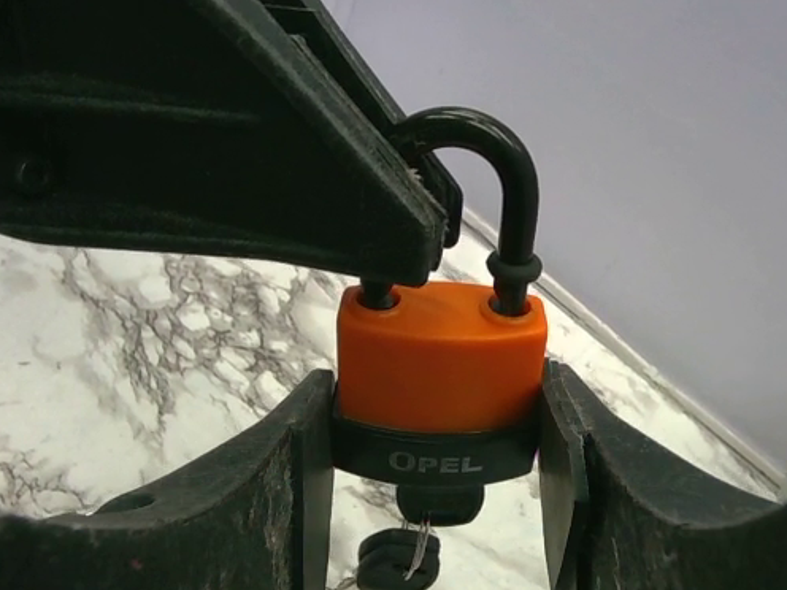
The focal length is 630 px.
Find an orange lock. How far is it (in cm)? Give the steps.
Pixel: (433, 362)
Endpoints: (338, 357), (543, 357)
Span in the image = 543 - 338 = 205 px
Physical span ≈ 4.2 cm
Distance = focal length · physical span / span in the image = 630 · 4.2 / 205 = 12.9 cm
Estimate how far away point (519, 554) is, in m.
0.456
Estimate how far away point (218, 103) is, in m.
0.102
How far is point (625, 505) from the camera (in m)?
0.072
